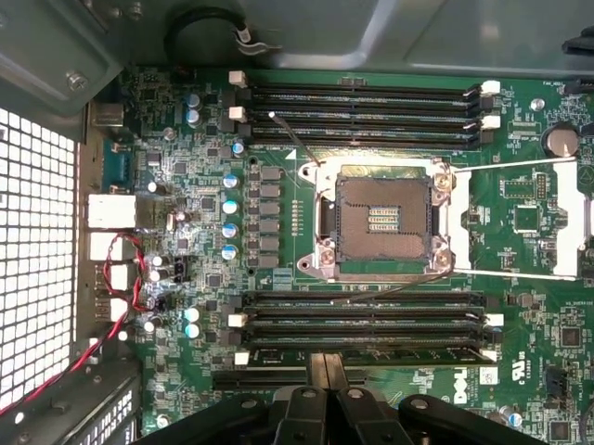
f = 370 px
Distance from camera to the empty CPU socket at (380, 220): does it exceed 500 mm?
No.
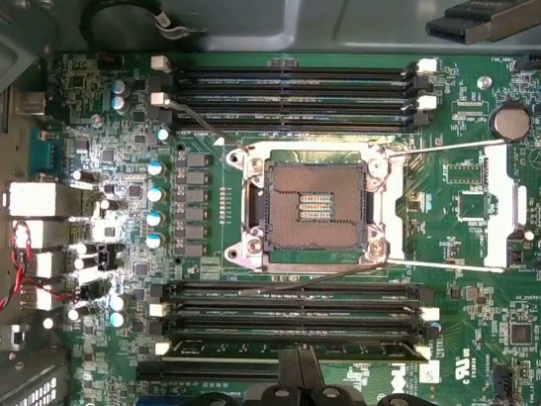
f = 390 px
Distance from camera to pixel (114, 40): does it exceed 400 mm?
No.
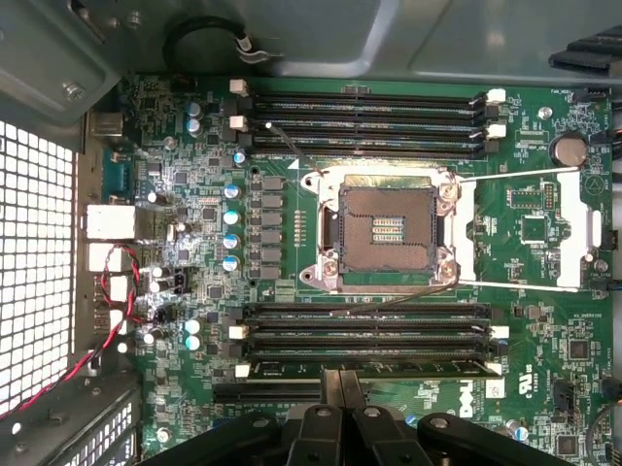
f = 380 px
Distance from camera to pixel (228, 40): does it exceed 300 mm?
No.
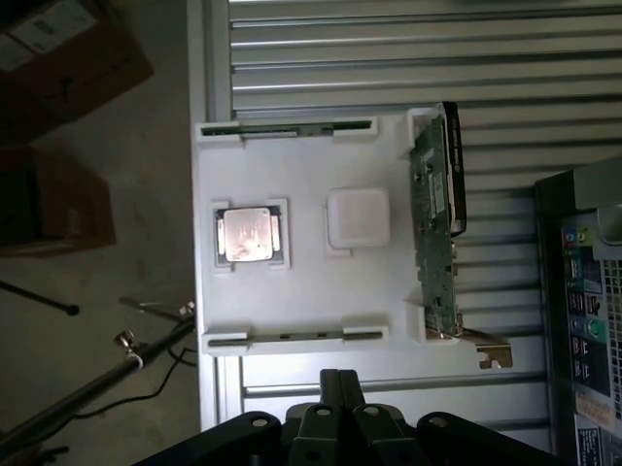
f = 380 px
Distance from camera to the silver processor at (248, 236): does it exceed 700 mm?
No.
